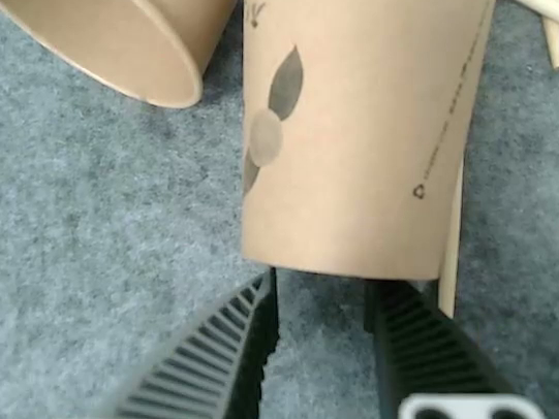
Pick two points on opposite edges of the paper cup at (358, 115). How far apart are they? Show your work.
True size ≈ 4.7 cm
Endpoints: (245, 115), (471, 116)
Apparent size = √((471 − 245)² + (116 − 115)²) = 226 px
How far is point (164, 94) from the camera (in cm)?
14.1
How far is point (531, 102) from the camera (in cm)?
13.2
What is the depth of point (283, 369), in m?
0.13
